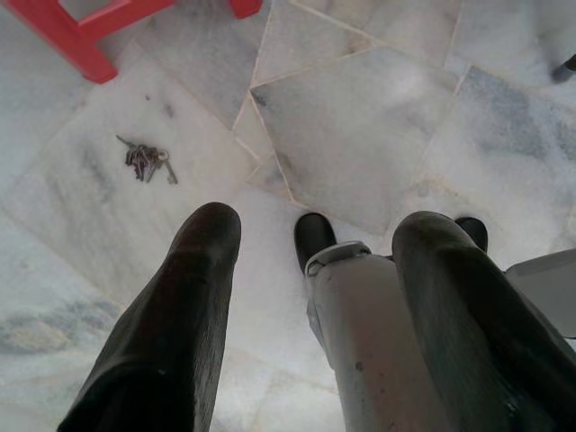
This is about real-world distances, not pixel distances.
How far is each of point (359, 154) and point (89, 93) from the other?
489 millimetres

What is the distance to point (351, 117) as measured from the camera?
2.087 ft

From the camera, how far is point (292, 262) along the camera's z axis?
64.7cm

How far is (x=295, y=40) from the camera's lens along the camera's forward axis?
2.080 feet

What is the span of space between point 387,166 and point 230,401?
0.509 m

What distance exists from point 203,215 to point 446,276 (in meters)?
0.060

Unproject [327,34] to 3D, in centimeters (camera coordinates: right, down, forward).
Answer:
(6.7, -31.4, 63.3)

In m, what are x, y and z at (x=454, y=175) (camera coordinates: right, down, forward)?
(0.291, -0.070, 0.637)

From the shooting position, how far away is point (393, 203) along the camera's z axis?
0.640 m

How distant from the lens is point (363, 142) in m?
0.637

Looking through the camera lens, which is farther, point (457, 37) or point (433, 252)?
point (457, 37)

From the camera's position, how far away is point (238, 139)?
2.102 feet

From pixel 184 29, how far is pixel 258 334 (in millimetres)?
554

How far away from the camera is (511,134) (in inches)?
24.88

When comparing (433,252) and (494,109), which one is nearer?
(433,252)

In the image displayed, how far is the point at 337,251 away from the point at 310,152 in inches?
12.12

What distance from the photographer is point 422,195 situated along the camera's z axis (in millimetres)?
639

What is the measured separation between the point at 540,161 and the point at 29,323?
3.152 ft

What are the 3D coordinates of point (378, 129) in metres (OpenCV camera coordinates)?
(0.156, -0.150, 0.636)

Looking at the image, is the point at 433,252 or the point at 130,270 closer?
the point at 433,252

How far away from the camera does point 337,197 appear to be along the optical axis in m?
0.642
